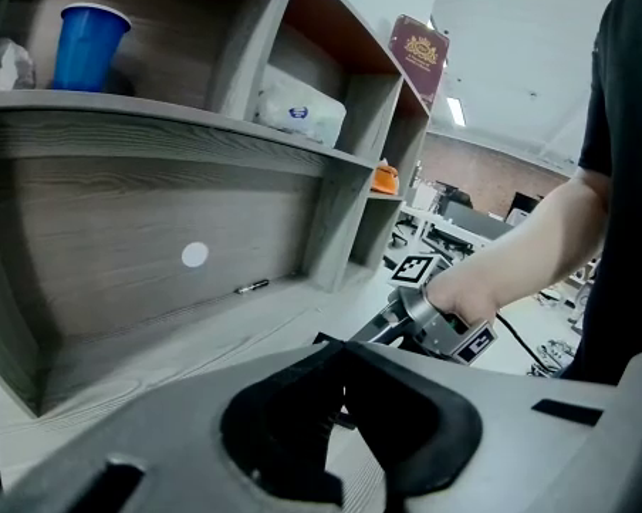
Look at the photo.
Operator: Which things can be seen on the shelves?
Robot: There is a blue cup, a white plastic-wrapped packet, an orange item, a dark red booklet with a gold emblem, a black and white pen-like object and part of a clear or white crinkled item.
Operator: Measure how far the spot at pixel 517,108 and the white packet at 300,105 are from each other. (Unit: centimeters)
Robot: 425.1cm.
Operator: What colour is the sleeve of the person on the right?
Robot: The sleeve is black.
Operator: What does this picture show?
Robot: A gripper's black jaws are in front of a grey wooden shelf unit holding a few items, while a person's arm holds another device on the right in an office-like room.
